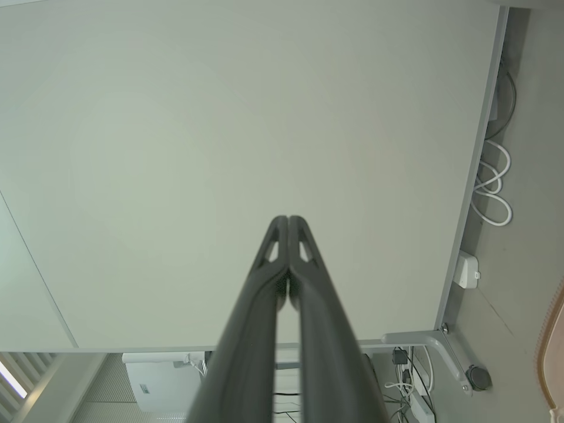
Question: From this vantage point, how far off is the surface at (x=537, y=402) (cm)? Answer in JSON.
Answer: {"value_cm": 57.1}

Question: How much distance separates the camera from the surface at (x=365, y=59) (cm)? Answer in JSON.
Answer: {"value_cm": 56.1}

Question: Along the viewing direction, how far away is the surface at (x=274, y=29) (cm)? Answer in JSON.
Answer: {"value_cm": 54.1}

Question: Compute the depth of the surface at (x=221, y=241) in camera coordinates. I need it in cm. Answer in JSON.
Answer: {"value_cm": 75.7}

